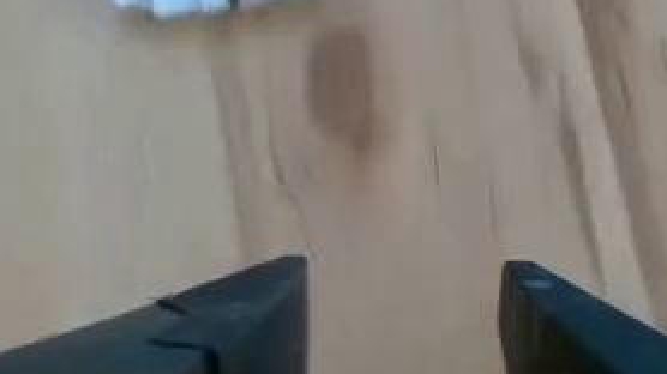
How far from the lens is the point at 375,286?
0.18 m

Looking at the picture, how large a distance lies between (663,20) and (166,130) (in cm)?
13.1

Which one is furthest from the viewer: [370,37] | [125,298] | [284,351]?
[370,37]

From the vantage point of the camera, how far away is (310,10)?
18.8 cm

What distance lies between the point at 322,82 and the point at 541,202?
0.194 ft

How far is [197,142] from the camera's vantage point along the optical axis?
177 mm

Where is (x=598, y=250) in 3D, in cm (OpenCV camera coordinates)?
(6.3, 1.5, 18.5)

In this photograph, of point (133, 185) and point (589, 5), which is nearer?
point (133, 185)

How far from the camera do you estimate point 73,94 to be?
0.17 meters

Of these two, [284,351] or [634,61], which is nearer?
[284,351]

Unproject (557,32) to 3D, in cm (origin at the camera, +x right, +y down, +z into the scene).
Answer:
(5.7, -3.9, 19.7)

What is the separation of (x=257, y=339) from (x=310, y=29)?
4.71 inches

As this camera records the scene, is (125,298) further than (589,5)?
No

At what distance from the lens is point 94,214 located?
170mm

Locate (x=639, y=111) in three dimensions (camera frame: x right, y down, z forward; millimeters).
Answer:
(77, -19, 195)

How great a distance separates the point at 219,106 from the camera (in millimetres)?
180

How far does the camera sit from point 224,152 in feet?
0.58

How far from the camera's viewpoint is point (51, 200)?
0.556ft

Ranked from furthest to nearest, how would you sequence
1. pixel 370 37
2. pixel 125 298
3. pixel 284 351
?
pixel 370 37 → pixel 125 298 → pixel 284 351

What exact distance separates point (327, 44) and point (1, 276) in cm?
8.9

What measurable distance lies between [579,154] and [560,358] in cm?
11.6

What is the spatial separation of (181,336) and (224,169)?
0.341 ft

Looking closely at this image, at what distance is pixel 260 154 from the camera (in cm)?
17.9
